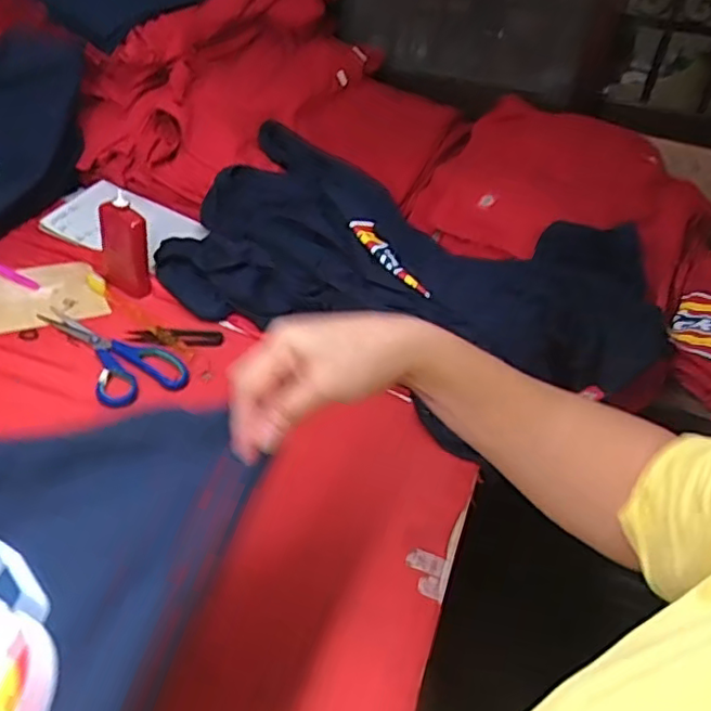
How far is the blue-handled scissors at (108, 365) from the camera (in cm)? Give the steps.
Edges: (39, 319), (189, 371)
Physical size across the line of sight ≈ 16.4 cm
Apparent size = √((189 - 39)² + (371 - 319)²) = 159 px
Focal length ≈ 670 px
Depth = focal length × physical size / apparent size = 670 × 16.4 / 159 = 69.1 cm
